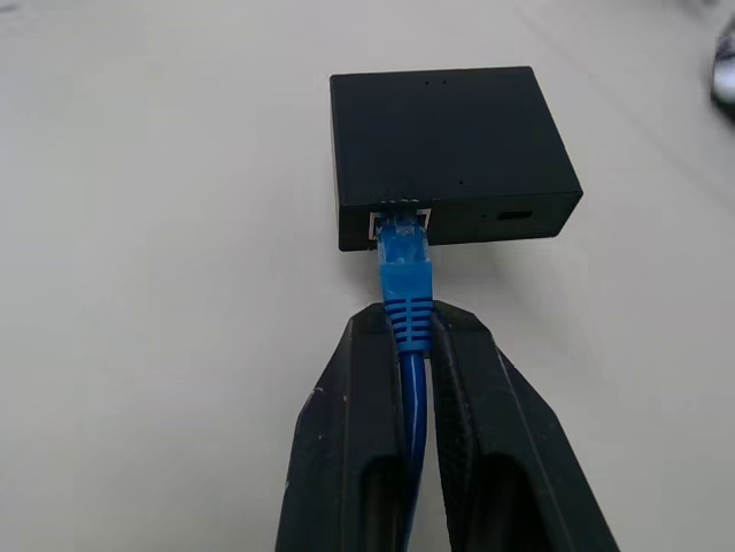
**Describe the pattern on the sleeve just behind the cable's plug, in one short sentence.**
The sleeve has a row of horizontal ridges with gaps between them.

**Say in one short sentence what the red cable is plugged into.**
The cable is blue, not red, and it is plugged into a port on a black box.

**I need the actual distance from the point at 469,342 to the point at 345,123, not the on-screen one. (Unit: m) Digits only.**
0.064

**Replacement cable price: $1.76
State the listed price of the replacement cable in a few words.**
$1.76

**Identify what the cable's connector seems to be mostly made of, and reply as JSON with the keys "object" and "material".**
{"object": "cable connector", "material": "plastic"}

